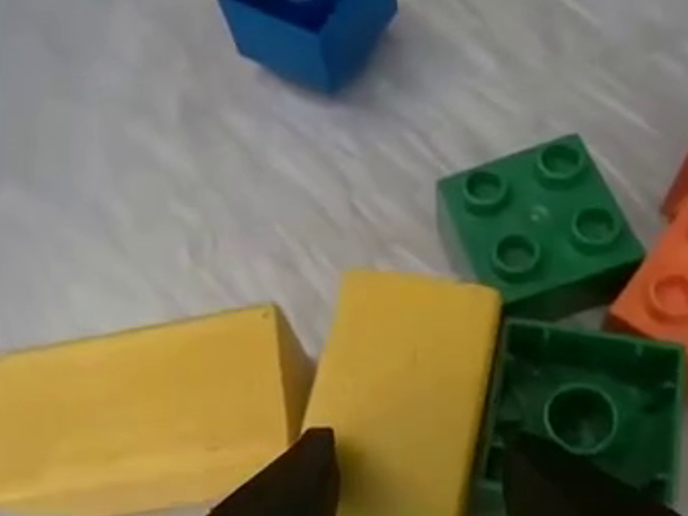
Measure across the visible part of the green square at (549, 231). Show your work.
Actual span ≈ 3.2 cm
Edges: (459, 262), (620, 207)
Apparent span = sqrt((620 - 459)^2 + (262 - 207)^2) = 170 px
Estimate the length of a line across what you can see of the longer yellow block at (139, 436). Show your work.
Actual span ≈ 3.5 cm
Edges: (120, 332), (153, 508)
Apparent span = sqrt((153 - 120)^2 + (508 - 332)^2) = 179 px
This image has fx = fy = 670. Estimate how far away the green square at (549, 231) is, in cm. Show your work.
Depth = focal length * actual span / apparent span = 670 * 3.2 / 170 = 12.6 cm
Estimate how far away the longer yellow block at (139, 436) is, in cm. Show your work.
Depth = focal length * actual span / apparent span = 670 * 3.5 / 179 = 13.1 cm
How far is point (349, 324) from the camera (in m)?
0.118
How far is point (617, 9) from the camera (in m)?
0.171
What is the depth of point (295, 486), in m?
0.084
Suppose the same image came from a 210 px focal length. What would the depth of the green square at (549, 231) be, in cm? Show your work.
Depth = focal length * actual span / apparent span = 210 * 3.2 / 170 = 4.0 cm
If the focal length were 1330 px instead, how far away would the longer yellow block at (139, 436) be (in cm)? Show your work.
Depth = focal length * actual span / apparent span = 1330 * 3.5 / 179 = 26.0 cm
